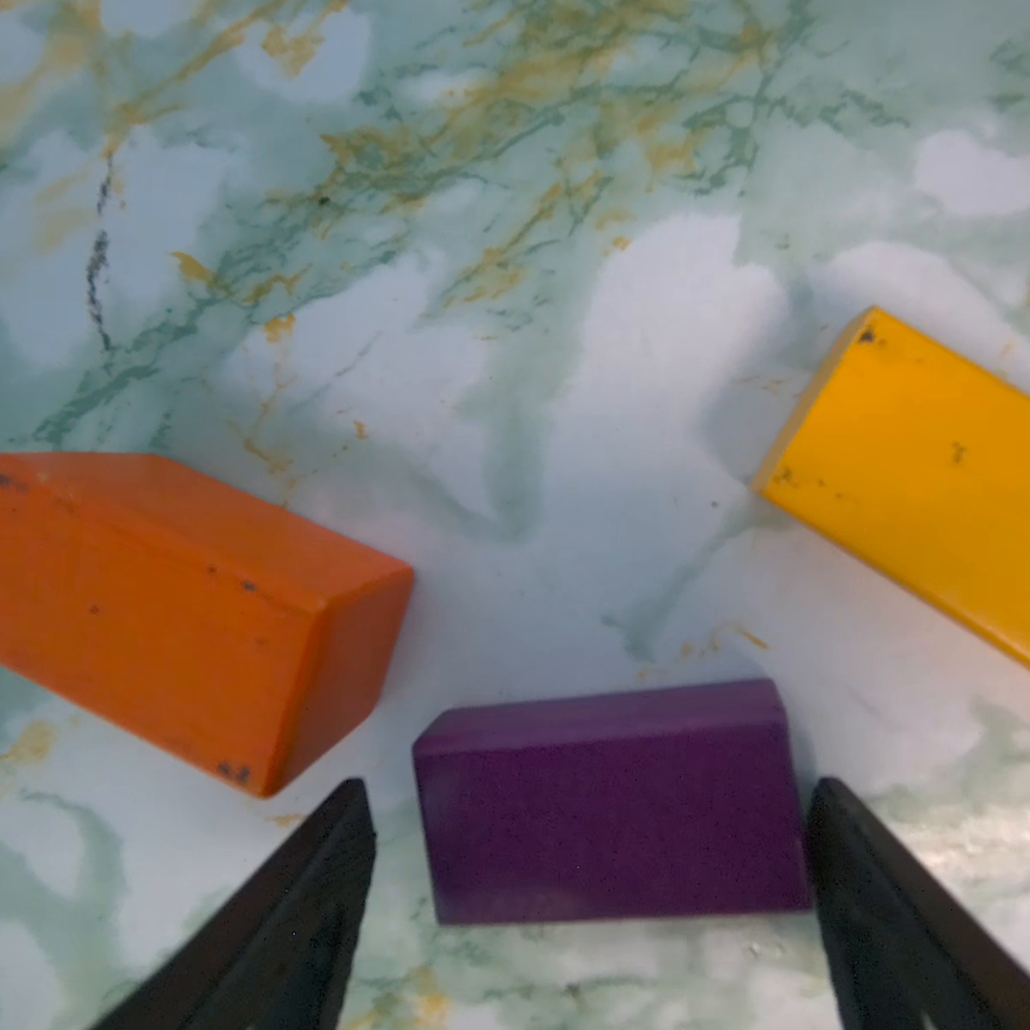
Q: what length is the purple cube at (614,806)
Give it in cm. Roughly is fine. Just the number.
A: 6
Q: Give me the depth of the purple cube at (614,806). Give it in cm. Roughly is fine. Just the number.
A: 9
